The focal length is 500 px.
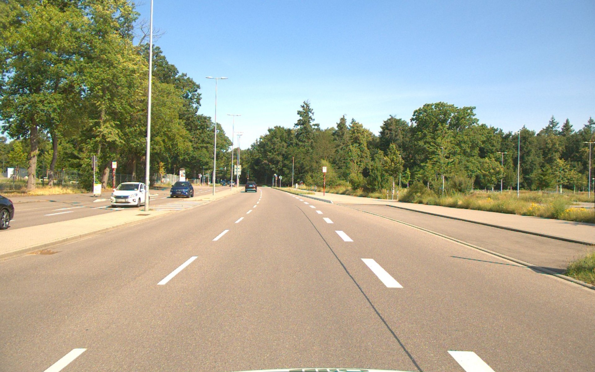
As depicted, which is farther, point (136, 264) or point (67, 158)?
point (67, 158)

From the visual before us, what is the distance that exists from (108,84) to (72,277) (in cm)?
4225

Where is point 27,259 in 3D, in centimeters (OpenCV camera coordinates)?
(-533, 141, 969)

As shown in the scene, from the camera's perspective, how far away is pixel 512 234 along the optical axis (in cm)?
1468

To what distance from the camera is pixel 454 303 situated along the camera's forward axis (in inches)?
255

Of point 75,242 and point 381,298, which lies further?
point 75,242

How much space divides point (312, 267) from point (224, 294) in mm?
2449

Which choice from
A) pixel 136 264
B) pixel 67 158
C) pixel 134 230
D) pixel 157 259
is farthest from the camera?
pixel 67 158

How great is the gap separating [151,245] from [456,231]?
939cm

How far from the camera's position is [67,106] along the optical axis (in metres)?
43.2

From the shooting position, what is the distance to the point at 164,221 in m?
19.2

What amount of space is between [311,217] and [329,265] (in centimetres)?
1207

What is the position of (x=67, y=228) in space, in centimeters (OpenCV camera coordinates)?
(-693, 127, 1474)

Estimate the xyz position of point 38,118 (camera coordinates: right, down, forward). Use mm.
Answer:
(-21717, -5071, 41239)

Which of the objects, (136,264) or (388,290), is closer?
(388,290)

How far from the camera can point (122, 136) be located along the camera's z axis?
185 feet

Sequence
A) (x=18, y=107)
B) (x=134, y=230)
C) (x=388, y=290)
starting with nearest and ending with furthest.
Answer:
(x=388, y=290)
(x=134, y=230)
(x=18, y=107)

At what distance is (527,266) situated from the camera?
31.4 feet

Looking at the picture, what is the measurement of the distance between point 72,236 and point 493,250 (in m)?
10.6

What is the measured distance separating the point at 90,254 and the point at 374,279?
6.11m

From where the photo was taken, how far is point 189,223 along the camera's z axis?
709 inches

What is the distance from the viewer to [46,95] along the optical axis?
40.8 m

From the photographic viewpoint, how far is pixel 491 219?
20437 mm
